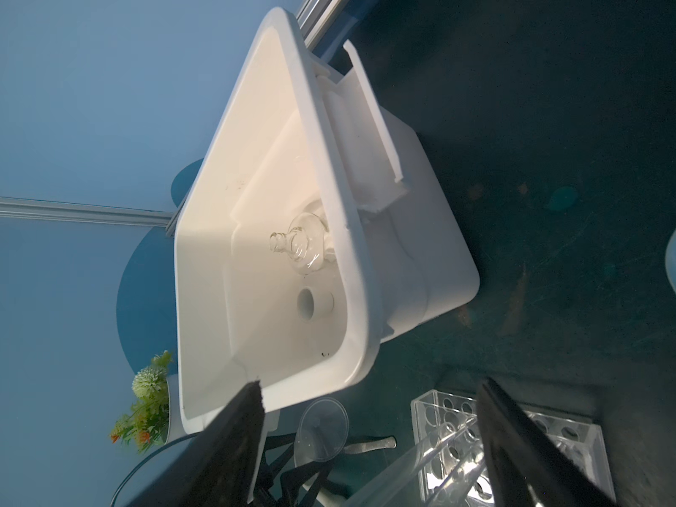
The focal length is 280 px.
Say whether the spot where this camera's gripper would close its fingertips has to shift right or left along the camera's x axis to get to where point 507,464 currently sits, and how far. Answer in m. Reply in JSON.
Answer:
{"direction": "right", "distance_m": 0.039}

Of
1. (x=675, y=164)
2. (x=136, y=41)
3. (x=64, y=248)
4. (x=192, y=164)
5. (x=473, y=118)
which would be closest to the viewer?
(x=675, y=164)

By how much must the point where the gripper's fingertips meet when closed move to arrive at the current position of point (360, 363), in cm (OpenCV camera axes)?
(0.2, -0.1, 2.5)

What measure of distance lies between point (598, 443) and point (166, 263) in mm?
969

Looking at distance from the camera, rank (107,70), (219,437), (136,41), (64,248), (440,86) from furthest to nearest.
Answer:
(64,248), (107,70), (136,41), (440,86), (219,437)

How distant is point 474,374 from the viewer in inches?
9.89

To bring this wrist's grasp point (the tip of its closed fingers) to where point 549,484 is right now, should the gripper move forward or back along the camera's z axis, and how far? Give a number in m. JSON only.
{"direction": "back", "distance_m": 0.039}

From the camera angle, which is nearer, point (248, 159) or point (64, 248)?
point (248, 159)

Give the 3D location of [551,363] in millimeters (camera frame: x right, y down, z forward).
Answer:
(160, 77, 205)

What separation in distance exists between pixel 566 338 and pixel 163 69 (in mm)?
573

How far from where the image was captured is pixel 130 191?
74.0 cm

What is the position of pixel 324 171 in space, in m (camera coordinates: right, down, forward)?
(-0.006, -0.040, 0.144)

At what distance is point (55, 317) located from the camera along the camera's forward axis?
73.2 cm

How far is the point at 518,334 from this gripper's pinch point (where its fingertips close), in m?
0.19

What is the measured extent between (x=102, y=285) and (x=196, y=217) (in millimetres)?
569

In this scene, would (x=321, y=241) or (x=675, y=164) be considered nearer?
(x=675, y=164)

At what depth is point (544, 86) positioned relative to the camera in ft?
0.67

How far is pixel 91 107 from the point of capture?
1.594 ft

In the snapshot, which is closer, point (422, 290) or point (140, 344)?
point (422, 290)

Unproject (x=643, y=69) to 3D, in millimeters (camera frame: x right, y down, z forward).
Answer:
(200, -112, 160)

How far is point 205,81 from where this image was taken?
449mm

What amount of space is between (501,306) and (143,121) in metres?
0.62

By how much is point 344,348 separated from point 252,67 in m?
0.21

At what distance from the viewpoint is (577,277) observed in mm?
191

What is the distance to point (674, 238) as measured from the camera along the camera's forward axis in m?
0.14

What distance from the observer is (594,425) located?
0.599 ft

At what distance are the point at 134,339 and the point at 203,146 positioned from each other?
0.52 meters
